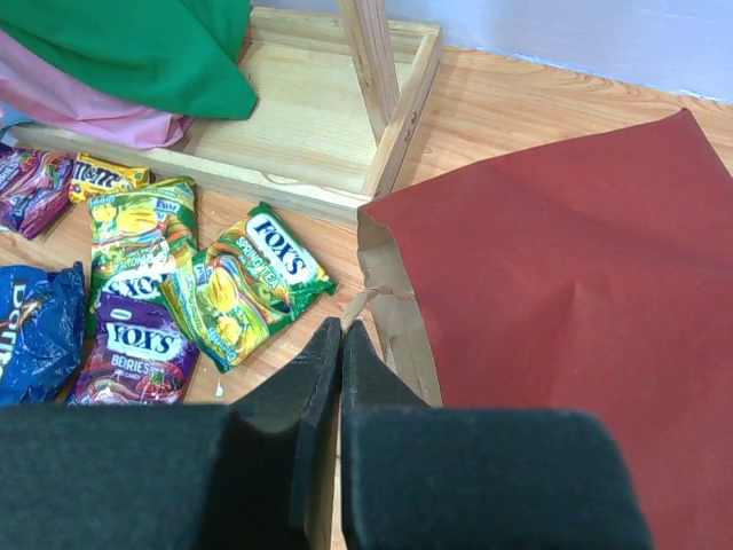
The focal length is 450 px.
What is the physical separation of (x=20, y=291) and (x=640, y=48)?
0.72 m

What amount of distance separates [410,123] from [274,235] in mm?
189

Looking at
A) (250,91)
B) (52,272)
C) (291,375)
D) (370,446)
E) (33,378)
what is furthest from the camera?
(250,91)

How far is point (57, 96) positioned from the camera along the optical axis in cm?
45.5

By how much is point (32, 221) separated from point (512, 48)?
24.39 inches

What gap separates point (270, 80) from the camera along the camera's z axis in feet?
1.88

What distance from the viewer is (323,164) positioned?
0.51 meters

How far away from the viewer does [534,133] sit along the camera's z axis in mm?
479

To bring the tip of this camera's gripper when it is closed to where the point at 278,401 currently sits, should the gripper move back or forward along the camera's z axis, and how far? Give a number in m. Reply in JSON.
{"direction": "back", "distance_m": 0.070}

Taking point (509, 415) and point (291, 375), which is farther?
point (291, 375)

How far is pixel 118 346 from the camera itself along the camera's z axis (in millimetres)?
465

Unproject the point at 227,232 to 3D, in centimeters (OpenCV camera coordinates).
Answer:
(-14.9, -4.4, 48.7)

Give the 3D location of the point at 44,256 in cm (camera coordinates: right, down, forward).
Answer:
(-40.3, -2.0, 55.7)

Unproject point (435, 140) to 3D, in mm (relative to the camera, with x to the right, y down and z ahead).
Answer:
(81, -148, 500)

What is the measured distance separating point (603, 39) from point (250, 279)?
0.43 meters

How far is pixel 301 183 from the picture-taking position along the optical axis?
17.83 inches

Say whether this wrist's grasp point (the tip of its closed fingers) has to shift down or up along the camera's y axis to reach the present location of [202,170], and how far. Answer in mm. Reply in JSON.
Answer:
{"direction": "up", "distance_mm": 131}

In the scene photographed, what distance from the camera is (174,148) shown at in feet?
1.85

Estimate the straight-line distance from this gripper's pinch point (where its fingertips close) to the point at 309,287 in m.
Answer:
0.31

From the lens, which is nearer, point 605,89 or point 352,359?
point 352,359

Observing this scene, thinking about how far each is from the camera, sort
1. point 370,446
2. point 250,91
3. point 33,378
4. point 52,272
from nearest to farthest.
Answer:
point 370,446 < point 33,378 < point 52,272 < point 250,91

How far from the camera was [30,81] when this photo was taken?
435 mm

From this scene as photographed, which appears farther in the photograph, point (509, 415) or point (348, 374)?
point (348, 374)

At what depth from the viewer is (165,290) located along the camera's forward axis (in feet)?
1.56

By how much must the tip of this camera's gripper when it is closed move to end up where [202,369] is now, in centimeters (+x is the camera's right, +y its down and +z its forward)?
(-16.2, 8.2, 31.4)

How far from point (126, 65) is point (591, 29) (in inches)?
19.13

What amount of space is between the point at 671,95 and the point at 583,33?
114mm
